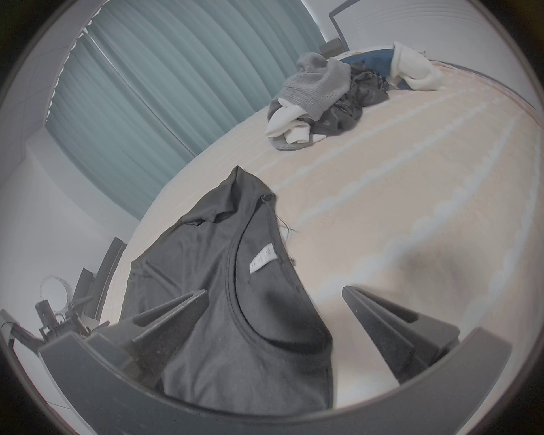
> Taking depth into account, what's the distance between the point at (245, 176) and the point at (297, 100) (cm)? No need to be exact.
15 cm
> Pick the farther one: the point at (325, 153) or the point at (377, 264).
the point at (325, 153)
> Camera-to-point at (199, 111) range (cm)? No need to be exact.
113 cm
> What is the distance between the point at (385, 123) and the point at (210, 153), measured point to point (cm)? No need to be exact.
82 cm
> Is the point at (210, 153) further back in the scene than the point at (385, 123)? Reply YES or NO.
YES
> What is the true 3D distance from the point at (325, 153) to the point at (377, 264) (cm)? No need to be exact.
17 cm
> Is the point at (297, 100) nearer than 8.7 cm to the camera or not? Reply YES or NO.
NO
> If I'm looking through this camera, how far away is the point at (245, 176) (cm)? No need to be exact.
26 cm
